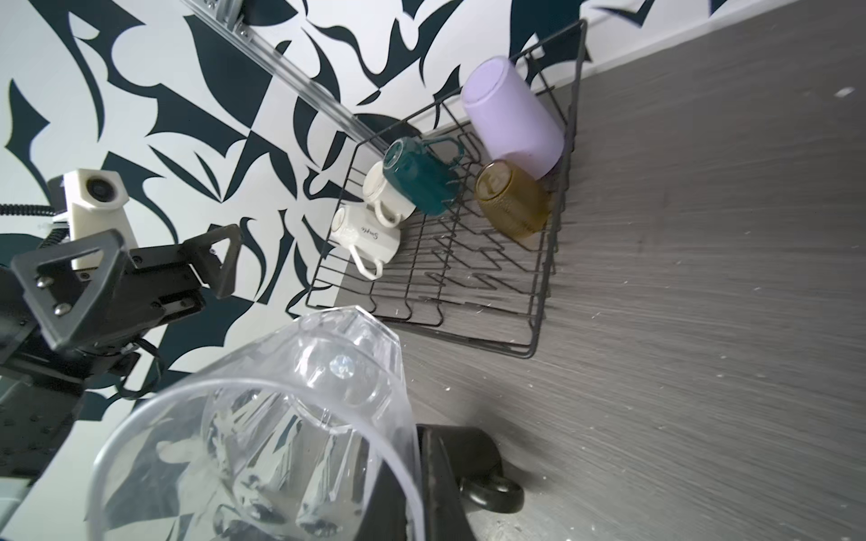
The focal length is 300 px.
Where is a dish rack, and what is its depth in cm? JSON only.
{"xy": [461, 288], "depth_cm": 46.2}
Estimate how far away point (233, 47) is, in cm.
60.9
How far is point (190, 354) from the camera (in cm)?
59.7
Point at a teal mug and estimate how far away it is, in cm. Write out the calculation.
Position in the image: (416, 171)
Edges: (383, 170), (458, 178)
Apparent size = sqrt((458 - 383)**2 + (178 - 170)**2) = 75 px
Actual size ~ 11.7 cm
Distance from the camera = focal length * actual size / apparent size = 300 * 11.7 / 75 = 46.8 cm
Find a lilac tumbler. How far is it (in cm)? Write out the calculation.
Position in the image: (518, 130)
Edges: (472, 72), (547, 171)
Apparent size = sqrt((547 - 472)**2 + (171 - 72)**2) = 124 px
Actual size ~ 13.8 cm
Distance from the camera = focal length * actual size / apparent size = 300 * 13.8 / 124 = 33.4 cm
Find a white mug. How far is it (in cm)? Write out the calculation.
Position in the image: (371, 241)
Edges: (333, 219), (390, 259)
Apparent size = sqrt((390 - 333)**2 + (259 - 219)**2) = 70 px
Actual size ~ 11.9 cm
Distance from the camera = focal length * actual size / apparent size = 300 * 11.9 / 70 = 51.0 cm
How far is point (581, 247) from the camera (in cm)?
35.5
